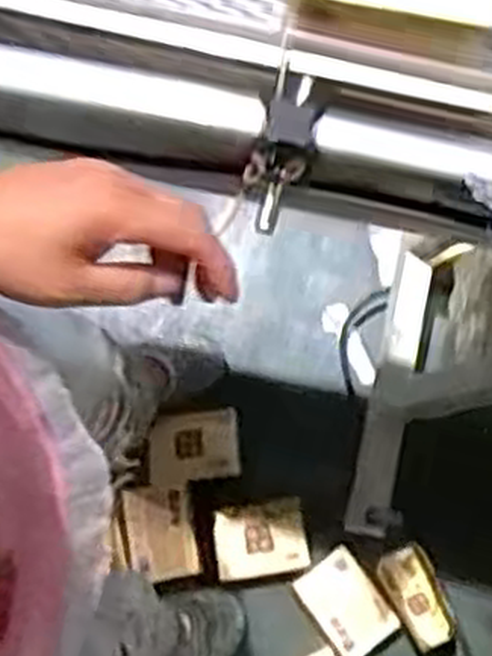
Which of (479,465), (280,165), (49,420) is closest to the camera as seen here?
(49,420)

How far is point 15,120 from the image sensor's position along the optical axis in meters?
0.682

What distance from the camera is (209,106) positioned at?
2.144ft

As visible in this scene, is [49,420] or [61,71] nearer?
[49,420]

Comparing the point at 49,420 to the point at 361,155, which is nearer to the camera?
the point at 49,420

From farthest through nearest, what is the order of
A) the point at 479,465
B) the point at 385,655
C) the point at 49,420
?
the point at 479,465 → the point at 385,655 → the point at 49,420

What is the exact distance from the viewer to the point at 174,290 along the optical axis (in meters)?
0.502

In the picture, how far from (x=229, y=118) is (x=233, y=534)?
79.9 centimetres

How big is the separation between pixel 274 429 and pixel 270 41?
0.829 meters

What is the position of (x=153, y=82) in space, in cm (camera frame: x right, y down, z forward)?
(-5.9, -15.7, 65.8)

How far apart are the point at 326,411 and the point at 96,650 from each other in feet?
1.349

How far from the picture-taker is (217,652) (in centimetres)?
135.7

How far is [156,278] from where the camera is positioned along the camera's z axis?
49.1 cm

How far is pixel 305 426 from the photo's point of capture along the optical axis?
4.574ft

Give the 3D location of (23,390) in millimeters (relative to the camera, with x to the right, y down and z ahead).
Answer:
(-105, 29, 504)

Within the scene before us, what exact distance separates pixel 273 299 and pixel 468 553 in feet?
1.517

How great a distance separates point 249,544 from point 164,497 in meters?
0.124

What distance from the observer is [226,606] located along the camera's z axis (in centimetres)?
137.0

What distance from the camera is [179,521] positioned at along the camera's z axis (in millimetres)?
1359

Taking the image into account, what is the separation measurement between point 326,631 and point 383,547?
0.130 meters

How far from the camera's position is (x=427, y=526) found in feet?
4.986

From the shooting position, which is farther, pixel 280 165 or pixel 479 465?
pixel 479 465

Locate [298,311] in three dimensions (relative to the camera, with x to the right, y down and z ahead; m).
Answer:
(0.076, -0.025, 1.464)
